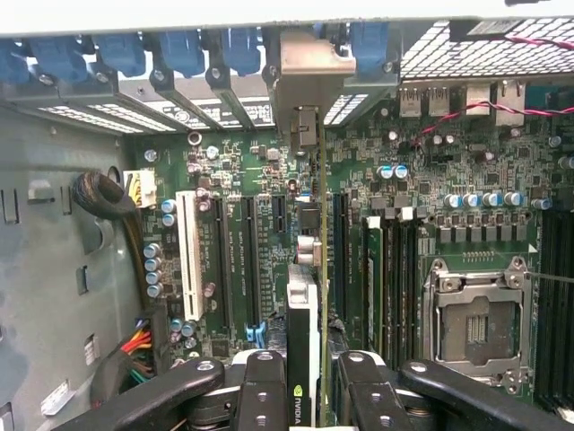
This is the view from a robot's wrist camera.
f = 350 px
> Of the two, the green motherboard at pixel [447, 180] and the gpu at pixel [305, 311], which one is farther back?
The green motherboard.
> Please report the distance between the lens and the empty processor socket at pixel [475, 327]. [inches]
About 9.7 inches.
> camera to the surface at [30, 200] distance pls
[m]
About 0.149 meters.
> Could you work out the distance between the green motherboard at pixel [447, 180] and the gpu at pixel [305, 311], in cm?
About 16.2 centimeters.
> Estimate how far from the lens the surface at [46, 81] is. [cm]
About 12.4 centimeters.
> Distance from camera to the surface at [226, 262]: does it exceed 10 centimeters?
Yes.
